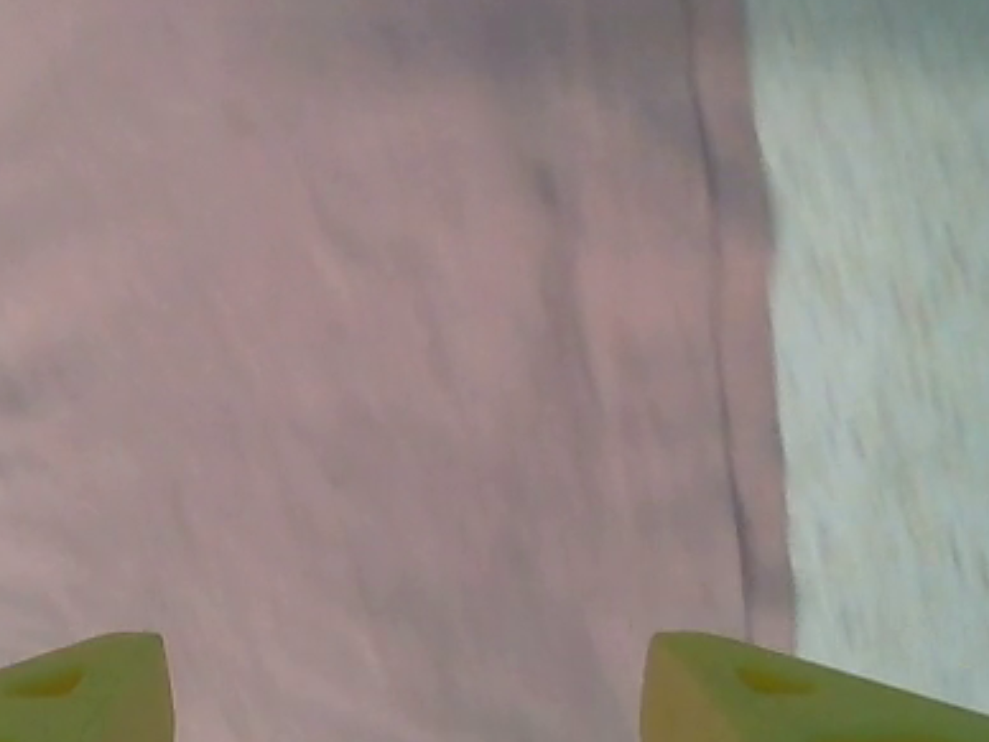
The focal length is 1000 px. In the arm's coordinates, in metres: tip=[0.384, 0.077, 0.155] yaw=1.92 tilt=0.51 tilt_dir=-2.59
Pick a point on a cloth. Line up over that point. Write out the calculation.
Cloth: at (212, 200)
Going straight down, the gripper lands at: (472, 482)
Gap right in the image ≈ -0.063 m
Gap up in the image ≈ 0.069 m
Image right, in the arm's axes = (cos(yaw), sin(yaw)) = (cos(1.92), sin(1.92)) = (-0.342, 0.940)
Image up, in the arm's axes = (-sin(yaw), cos(yaw)) = (-0.940, -0.342)
Move = gap right · image right + gap up · image up = -0.063 · (-0.342, 0.940) + 0.069 · (-0.940, -0.342) = (-0.043, -0.083) m
Goal = tip + move = (0.384, 0.077) + (-0.043, -0.083) = (0.341, -0.006) m
Length of the move = √((-0.043)² + (-0.083)²) = 0.093 m
Lined up before the move (within 0.02 m)? 0.093 ≥ 0.02, so no
